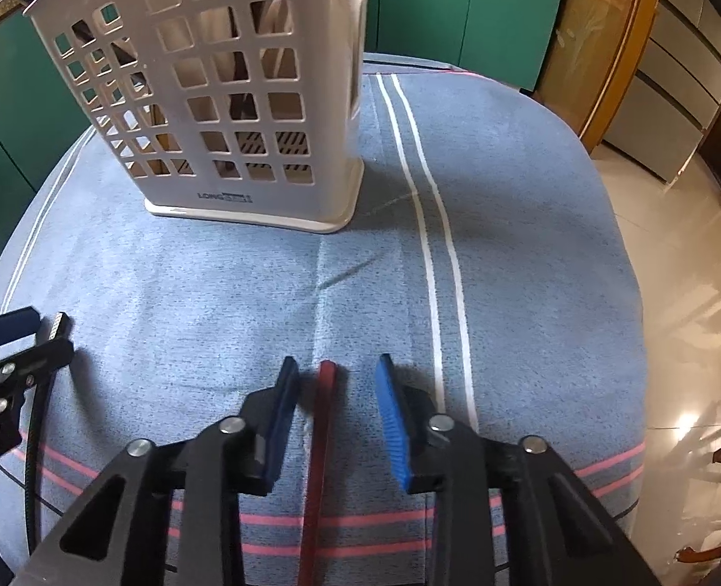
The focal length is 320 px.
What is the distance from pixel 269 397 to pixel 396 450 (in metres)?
0.04

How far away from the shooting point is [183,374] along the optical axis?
12.4cm

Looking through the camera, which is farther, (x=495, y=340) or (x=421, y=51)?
(x=421, y=51)

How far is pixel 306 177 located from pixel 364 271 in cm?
5.2

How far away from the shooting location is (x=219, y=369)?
127 mm

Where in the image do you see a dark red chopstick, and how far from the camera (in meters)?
(319, 440), 0.116 meters

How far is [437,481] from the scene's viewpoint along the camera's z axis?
6.7 centimetres

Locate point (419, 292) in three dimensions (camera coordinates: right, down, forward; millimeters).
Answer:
(28, 0, 148)

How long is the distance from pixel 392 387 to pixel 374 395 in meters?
0.03

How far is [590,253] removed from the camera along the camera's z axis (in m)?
0.16

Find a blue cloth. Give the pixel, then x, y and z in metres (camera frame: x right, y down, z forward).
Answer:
(240, 287), at (-0.058, -0.003, 0.146)

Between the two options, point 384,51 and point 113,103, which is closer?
point 113,103

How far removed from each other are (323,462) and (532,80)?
5.978 feet

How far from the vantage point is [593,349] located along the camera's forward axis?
13.6cm

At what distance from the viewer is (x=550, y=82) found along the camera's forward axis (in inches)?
40.92

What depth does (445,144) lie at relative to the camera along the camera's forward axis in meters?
0.20

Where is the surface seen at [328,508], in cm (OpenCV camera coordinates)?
(-1.1, 8.6, 10.3)

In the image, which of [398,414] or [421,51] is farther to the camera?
[421,51]

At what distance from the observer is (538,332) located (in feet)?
0.46
